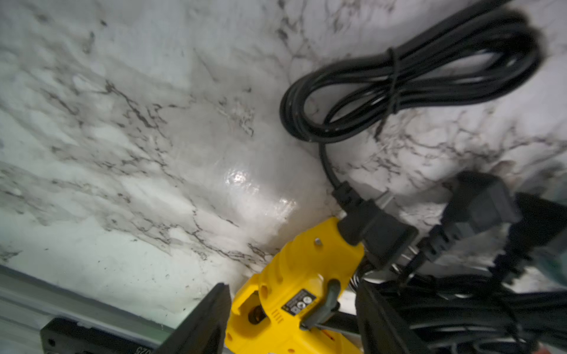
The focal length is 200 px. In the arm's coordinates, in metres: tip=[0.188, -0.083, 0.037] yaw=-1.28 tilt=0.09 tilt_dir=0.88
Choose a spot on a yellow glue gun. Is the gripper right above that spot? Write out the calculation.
Yellow glue gun: at (294, 275)
Going straight down, the gripper lands at: (290, 291)
Offset right in the picture ≈ 0.002 m
Offset up in the picture ≈ 0.007 m
Picture right, in the arm's axes = (cos(yaw), sin(yaw)) = (cos(-1.28), sin(-1.28)) = (0.287, -0.958)
Picture up, in the arm's axes = (-sin(yaw), cos(yaw)) = (0.958, 0.287)
Move = offset right * picture right + offset up * picture up = 0.002 * (0.287, -0.958) + 0.007 * (0.958, 0.287) = (0.007, 0.000) m
New position = tip + move = (0.188, -0.083) + (0.007, 0.000) = (0.195, -0.083) m
Length of the move = sqrt(0.007^2 + 0.000^2) = 0.007 m
Lined up (within 0.02 m)? 0.007 < 0.02, so yes
